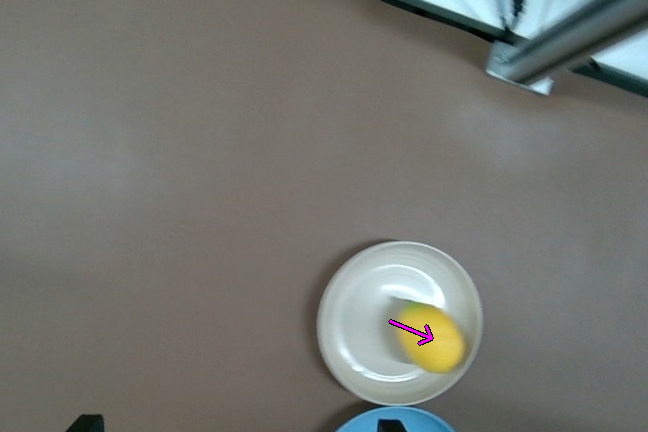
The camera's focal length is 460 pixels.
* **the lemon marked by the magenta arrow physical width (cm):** 8.4
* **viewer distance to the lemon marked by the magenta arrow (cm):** 51.0
